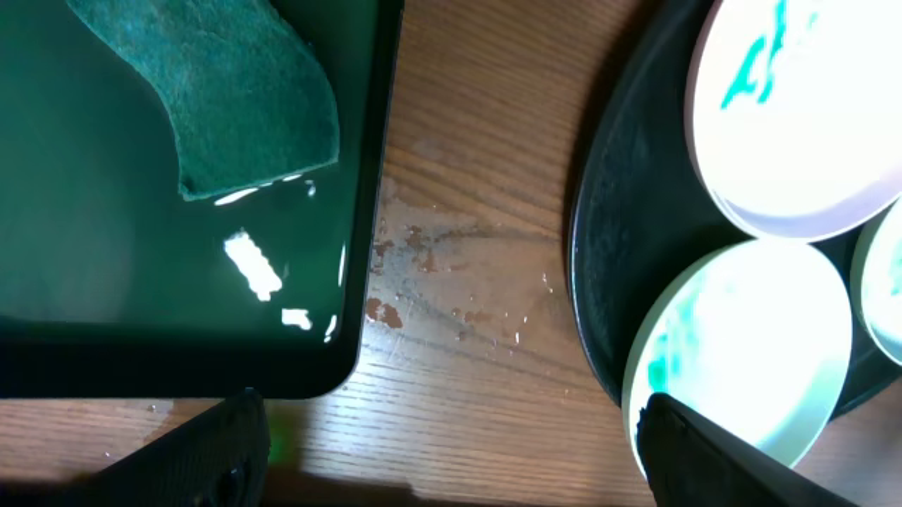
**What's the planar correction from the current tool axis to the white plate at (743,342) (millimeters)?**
Right 196 millimeters and down 117 millimeters

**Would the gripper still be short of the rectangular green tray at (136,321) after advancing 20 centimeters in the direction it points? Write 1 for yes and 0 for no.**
0

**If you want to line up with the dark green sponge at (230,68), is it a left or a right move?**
Left

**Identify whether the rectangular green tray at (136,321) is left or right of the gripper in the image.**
Left

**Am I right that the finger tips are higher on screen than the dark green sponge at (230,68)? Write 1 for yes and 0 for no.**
0

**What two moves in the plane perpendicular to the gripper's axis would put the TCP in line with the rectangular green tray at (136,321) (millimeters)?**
Left 153 millimeters and down 53 millimeters

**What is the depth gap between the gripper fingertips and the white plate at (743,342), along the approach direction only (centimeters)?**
Approximately 18.0 centimeters

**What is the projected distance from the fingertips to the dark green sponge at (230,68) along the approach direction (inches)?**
Approximately 4.5 inches

